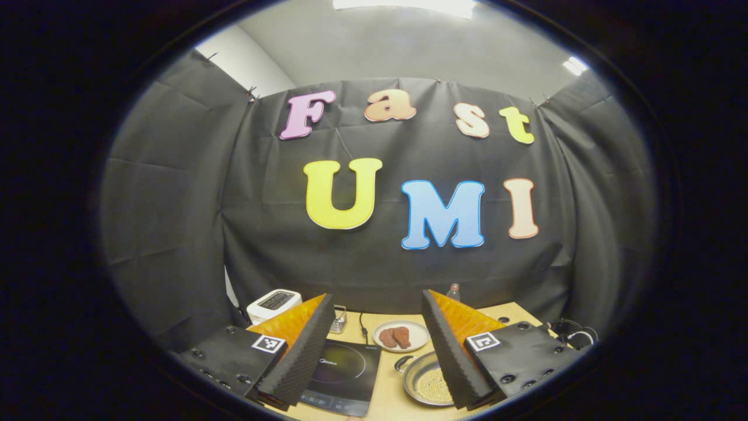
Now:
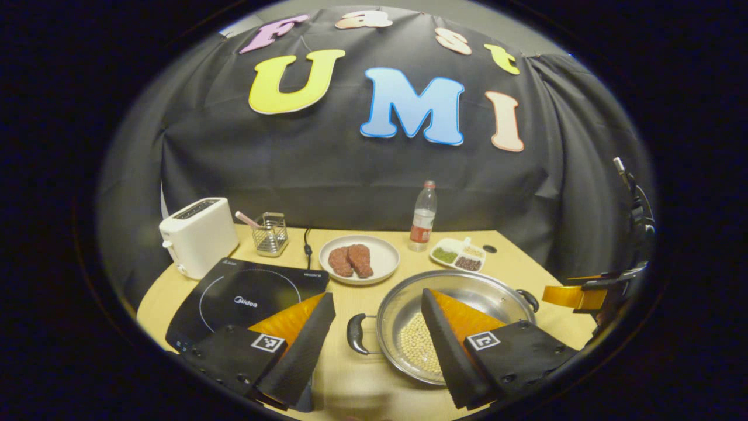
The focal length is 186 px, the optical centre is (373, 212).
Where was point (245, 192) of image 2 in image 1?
[310, 284]
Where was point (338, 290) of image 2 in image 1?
[387, 356]
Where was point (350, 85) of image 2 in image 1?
[390, 200]
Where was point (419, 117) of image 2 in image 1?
[447, 227]
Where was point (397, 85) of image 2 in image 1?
[428, 199]
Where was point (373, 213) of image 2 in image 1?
[412, 302]
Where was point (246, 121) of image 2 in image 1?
[306, 227]
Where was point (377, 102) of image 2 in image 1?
[414, 218]
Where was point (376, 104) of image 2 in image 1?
[412, 220]
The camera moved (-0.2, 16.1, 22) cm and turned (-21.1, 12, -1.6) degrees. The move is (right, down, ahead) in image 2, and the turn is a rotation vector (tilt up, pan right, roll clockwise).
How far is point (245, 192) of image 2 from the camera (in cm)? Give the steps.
Match in image 1: (310, 284)
Lens distortion: too large to triangulate
Depth by eye: about 58.4 cm
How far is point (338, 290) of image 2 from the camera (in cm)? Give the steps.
Match in image 1: (387, 356)
Lens distortion: too large to triangulate
Depth by eye: about 38.1 cm
